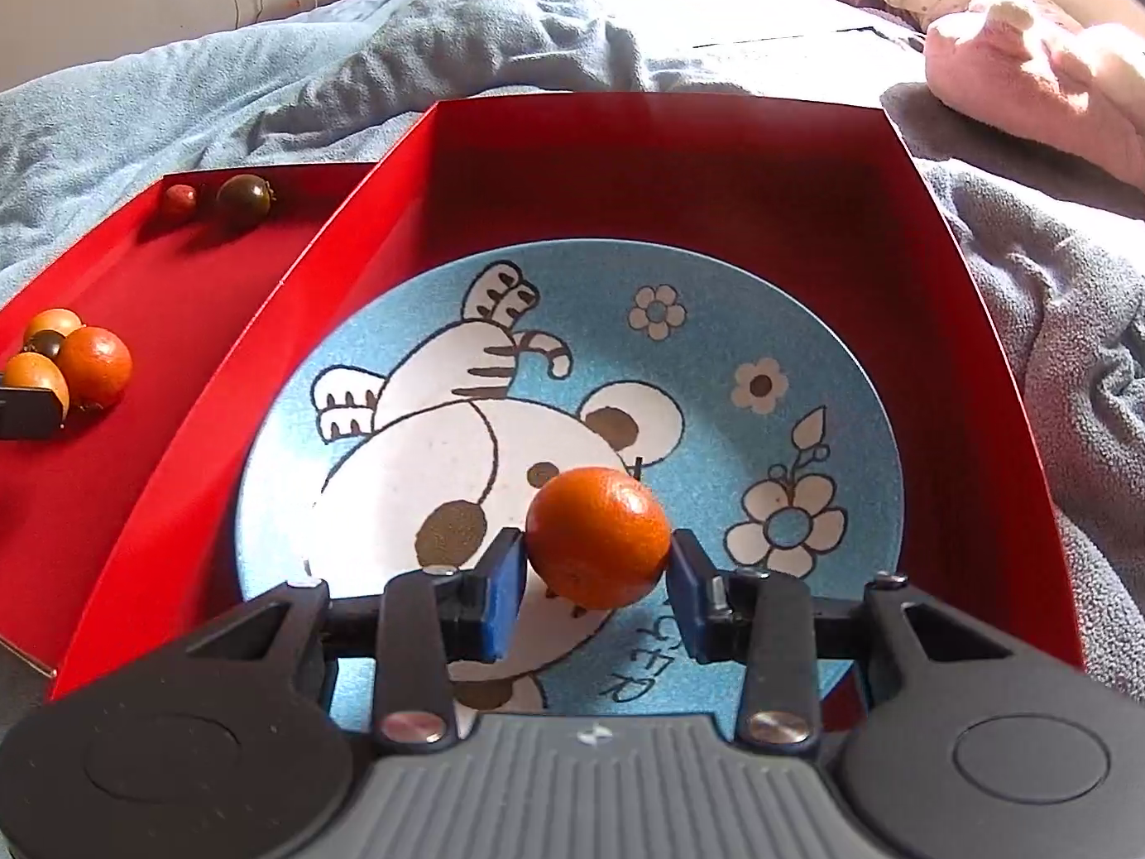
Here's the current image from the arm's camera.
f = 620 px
(1) To put the small round reddish-orange fruit located at x=596, y=528 where the shallow red cardboard tray located at x=86, y=546 is, should it go right or left in the photo?
Solution: Left
(2) In the picture, would the cartoon plate located at x=500, y=371 be moved right or left to get to the dark fruit located at x=247, y=195?
Solution: Left
(3) Looking at the gripper camera image, is the small round reddish-orange fruit located at x=596, y=528 wider than 0.076 meters?
Solution: No
(4) From what you can see on screen, is the dark fruit located at x=247, y=195 up or down from the cartoon plate located at x=500, y=371?
Solution: Up
(5) What depth direction, closer to the camera or farther from it, takes the small round reddish-orange fruit located at x=596, y=528 to the dark fruit located at x=247, y=195?
Solution: Farther
(6) Which way does the shallow red cardboard tray located at x=86, y=546 have to go in the picture to reach the cartoon plate located at x=500, y=371? Up or down?
Solution: Up
(7) When the small round reddish-orange fruit located at x=596, y=528 is moved to the dark fruit located at x=247, y=195, is the motion up or down in the image?
Solution: Up
